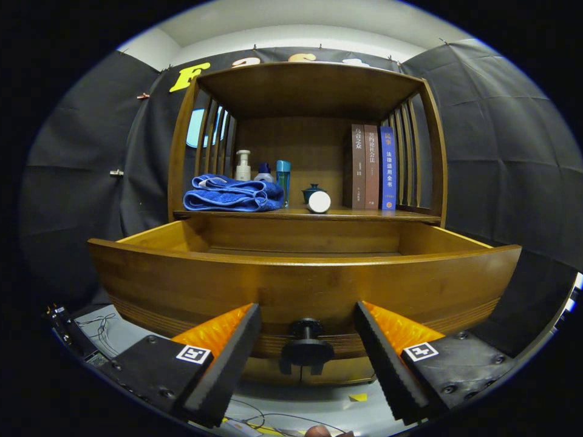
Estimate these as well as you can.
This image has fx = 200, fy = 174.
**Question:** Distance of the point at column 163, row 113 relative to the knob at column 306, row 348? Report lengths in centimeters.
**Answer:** 148.5 centimeters

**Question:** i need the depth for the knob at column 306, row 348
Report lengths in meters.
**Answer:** 0.099 meters

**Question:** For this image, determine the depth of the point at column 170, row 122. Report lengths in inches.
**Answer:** 36.5 inches

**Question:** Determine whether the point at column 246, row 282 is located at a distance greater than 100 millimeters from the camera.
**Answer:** Yep

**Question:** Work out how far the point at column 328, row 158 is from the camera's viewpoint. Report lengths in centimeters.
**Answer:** 63.6 centimeters

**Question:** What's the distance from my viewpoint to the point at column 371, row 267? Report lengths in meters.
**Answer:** 0.129 meters

